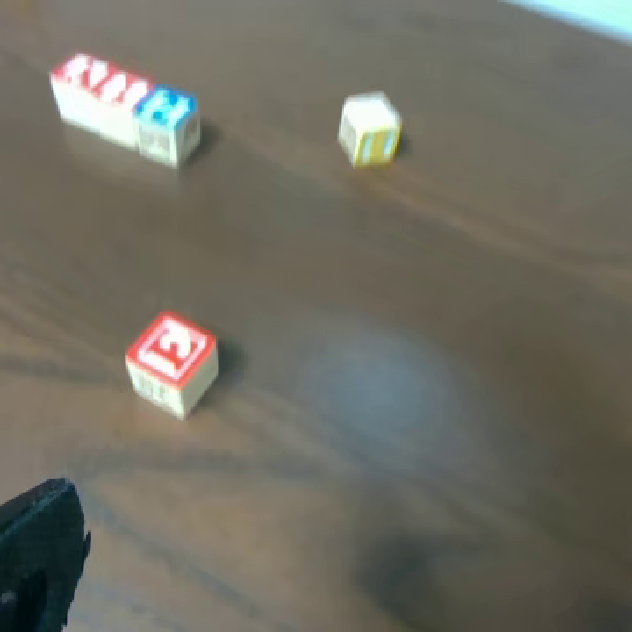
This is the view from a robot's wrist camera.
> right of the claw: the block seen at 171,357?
no
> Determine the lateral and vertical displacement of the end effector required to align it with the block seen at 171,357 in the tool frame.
81 millimetres to the left, 52 millimetres down
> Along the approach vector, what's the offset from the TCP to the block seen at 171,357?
150 millimetres
